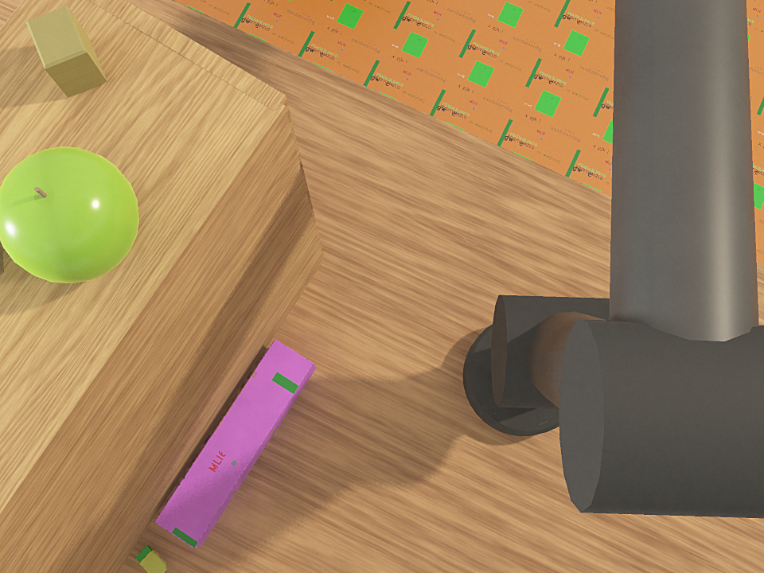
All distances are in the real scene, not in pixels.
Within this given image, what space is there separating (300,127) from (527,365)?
423 mm

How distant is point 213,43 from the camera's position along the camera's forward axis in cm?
94.7

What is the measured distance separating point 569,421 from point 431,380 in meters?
0.447

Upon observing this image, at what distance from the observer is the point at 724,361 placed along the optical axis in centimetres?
36.9

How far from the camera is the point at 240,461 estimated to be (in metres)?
0.809

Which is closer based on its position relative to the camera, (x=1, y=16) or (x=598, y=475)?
(x=598, y=475)

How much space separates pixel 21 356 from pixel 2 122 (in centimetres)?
14.5

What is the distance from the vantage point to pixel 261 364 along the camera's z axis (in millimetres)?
829

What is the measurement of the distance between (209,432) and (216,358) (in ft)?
0.556

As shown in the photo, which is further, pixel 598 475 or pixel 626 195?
pixel 626 195

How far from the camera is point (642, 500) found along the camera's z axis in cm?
37.2

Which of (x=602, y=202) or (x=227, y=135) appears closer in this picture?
(x=227, y=135)

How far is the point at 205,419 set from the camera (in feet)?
2.624

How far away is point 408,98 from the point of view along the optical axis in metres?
1.857

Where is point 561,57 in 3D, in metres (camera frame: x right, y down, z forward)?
(0.400, -0.510, 1.880)

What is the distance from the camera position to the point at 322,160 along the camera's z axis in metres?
0.918

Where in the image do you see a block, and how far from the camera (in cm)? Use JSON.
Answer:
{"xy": [66, 51], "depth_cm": 47.9}

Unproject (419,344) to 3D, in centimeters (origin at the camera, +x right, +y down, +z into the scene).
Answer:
(3.9, 6.0, 87.5)
